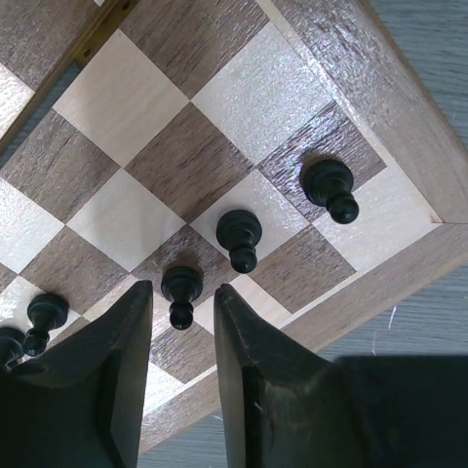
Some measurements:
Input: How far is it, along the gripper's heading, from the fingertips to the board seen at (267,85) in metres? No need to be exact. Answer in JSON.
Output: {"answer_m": 0.03}
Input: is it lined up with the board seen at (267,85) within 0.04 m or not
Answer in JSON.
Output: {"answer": false}
